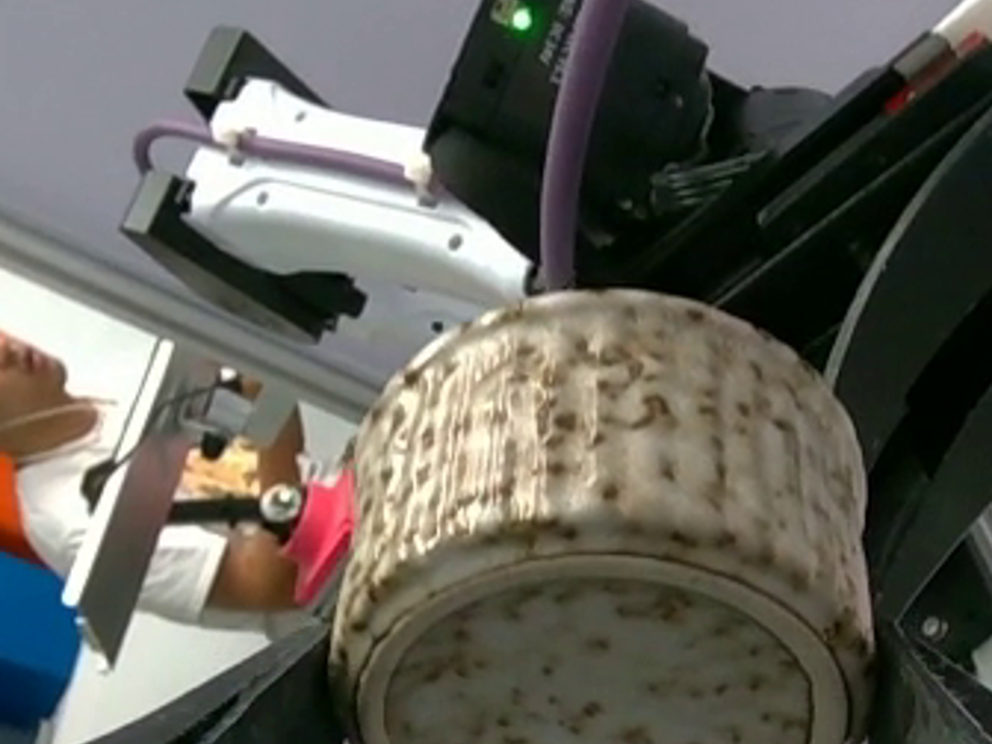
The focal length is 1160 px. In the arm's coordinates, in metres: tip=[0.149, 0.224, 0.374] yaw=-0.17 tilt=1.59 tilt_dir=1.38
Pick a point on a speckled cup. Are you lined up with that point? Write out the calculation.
Speckled cup: pixel (603, 642)
Going straight down, the gripper lands at: (600, 649)
Gap right in the picture ≈ 0.013 m
Gap up in the picture ≈ -0.009 m
Picture right, in the arm's axes = (cos(yaw), sin(yaw)) = (cos(-0.17), sin(-0.17)) = (0.986, -0.169)
Picture up, in the arm's axes = (-sin(yaw), cos(yaw)) = (0.169, 0.986)
Move = gap right * picture right + gap up * picture up = 0.013 * (0.986, -0.169) + (-0.009) * (0.169, 0.986) = (0.011, -0.011) m
New position = tip + move = (0.149, 0.224) + (0.011, -0.011) = (0.160, 0.213) m
Distance to move = sqrt(0.011^2 + (-0.011)^2) = 0.016 m
Lined up (within 0.02 m)? 0.016 < 0.02, so yes
